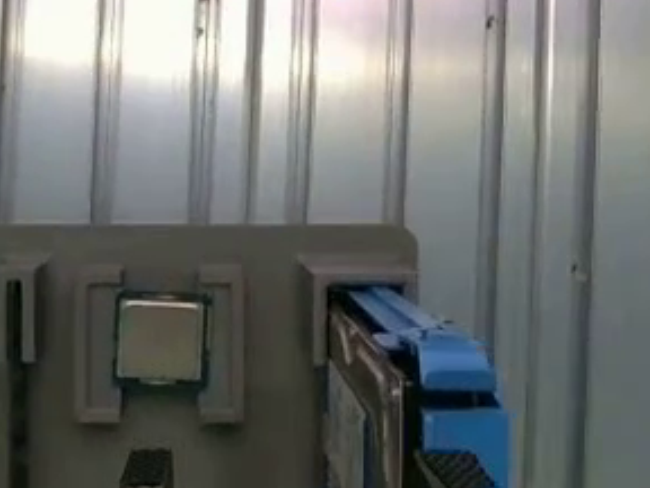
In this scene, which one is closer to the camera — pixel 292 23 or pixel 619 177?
pixel 292 23

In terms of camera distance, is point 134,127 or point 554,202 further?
point 554,202

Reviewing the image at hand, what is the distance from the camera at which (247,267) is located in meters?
0.36

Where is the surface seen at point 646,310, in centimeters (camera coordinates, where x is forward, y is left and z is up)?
(39.1, -13.3, -2.6)

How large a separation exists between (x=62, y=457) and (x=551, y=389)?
20.1cm

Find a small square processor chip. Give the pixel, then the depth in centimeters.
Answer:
(163, 340), 34.4 centimeters

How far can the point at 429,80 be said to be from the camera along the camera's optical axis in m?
0.37

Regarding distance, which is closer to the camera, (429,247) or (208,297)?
(208,297)

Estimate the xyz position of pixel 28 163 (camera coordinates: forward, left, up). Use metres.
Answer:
(0.352, 0.120, 0.032)

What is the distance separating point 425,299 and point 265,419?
0.08 metres

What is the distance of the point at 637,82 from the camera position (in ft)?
1.26

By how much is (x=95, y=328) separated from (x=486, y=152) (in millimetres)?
174

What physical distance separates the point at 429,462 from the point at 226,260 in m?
0.21

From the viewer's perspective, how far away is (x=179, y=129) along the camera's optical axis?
0.36 m

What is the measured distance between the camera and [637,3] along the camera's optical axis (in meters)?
0.38

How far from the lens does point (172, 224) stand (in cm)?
35.4

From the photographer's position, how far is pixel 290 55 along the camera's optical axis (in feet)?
1.19

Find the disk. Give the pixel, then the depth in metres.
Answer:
[427, 382], 0.213 metres

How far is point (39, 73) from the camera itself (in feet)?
1.15
